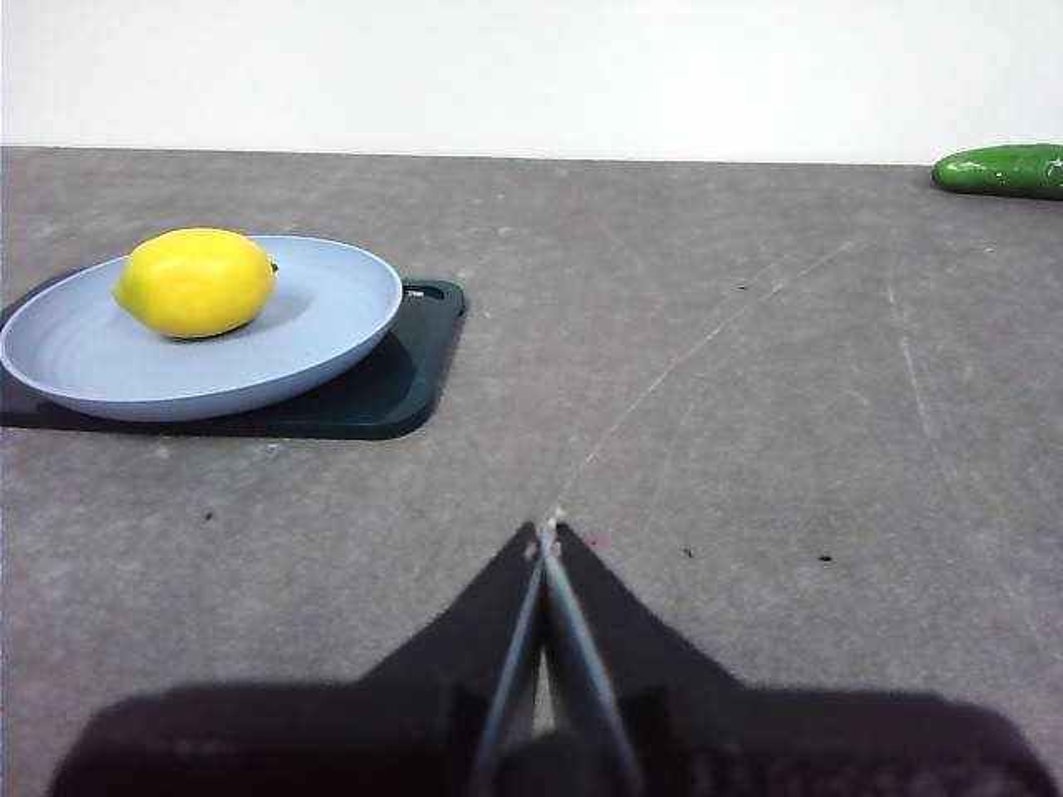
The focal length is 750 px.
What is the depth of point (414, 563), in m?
0.289
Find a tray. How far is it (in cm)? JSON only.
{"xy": [414, 357], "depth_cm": 40.4}
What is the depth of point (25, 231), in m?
0.566
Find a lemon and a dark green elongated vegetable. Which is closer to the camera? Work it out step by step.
Lemon: pixel (196, 283), depth ≈ 38.1 cm
Dark green elongated vegetable: pixel (1000, 166), depth ≈ 62.4 cm
Compare the depths: 38.1 < 62.4
Closer: lemon
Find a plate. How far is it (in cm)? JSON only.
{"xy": [316, 339], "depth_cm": 41.3}
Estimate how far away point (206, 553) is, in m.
0.293
